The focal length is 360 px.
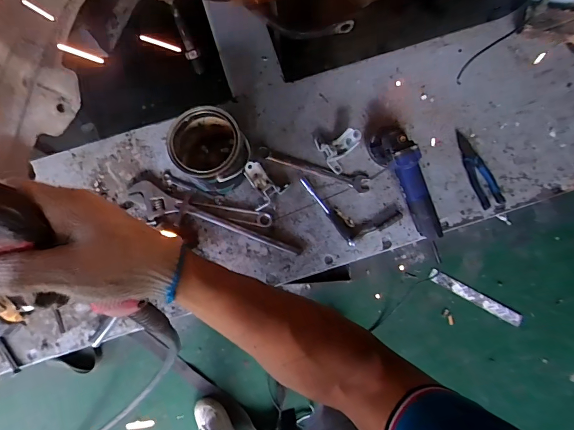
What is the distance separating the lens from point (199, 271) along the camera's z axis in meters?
0.291

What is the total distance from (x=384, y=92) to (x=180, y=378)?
1173mm

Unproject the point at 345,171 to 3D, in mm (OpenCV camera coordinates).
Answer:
(147, -110, 906)

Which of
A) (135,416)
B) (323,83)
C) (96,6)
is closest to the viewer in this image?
(96,6)

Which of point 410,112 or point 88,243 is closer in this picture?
point 88,243

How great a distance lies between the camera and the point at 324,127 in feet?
3.101

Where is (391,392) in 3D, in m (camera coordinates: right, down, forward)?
(0.089, 0.151, 0.305)

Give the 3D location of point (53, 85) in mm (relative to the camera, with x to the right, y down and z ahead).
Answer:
(-356, -198, 547)

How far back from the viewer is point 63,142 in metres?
1.429

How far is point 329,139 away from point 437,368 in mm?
1006

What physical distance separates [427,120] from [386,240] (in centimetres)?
33.5

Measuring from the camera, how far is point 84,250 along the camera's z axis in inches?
9.70

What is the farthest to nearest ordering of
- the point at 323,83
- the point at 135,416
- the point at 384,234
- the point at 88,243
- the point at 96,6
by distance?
the point at 135,416 → the point at 323,83 → the point at 384,234 → the point at 96,6 → the point at 88,243

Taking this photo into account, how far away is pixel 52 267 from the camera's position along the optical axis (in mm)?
234

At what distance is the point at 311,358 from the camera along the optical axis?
32.5 cm

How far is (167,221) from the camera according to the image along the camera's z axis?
2.863 ft

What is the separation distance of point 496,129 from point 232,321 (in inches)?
36.61

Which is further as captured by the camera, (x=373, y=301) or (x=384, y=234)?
(x=373, y=301)

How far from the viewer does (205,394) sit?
130.5 centimetres

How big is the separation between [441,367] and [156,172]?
4.038 feet

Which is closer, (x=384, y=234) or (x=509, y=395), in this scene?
(x=384, y=234)

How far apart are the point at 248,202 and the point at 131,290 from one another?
2.083 ft

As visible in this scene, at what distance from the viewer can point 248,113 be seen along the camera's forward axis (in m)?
0.941
